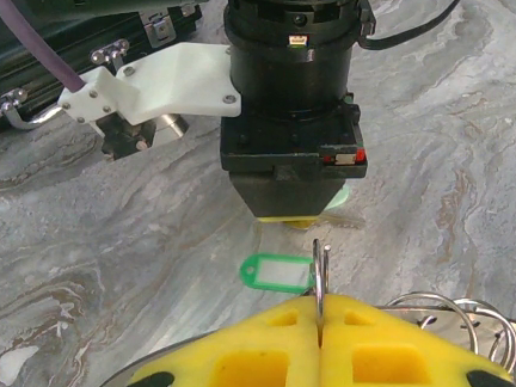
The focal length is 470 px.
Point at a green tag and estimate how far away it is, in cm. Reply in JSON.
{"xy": [282, 272], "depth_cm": 27.6}
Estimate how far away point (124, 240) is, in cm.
30.6
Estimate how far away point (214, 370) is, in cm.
6.7
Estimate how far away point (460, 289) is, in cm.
26.1
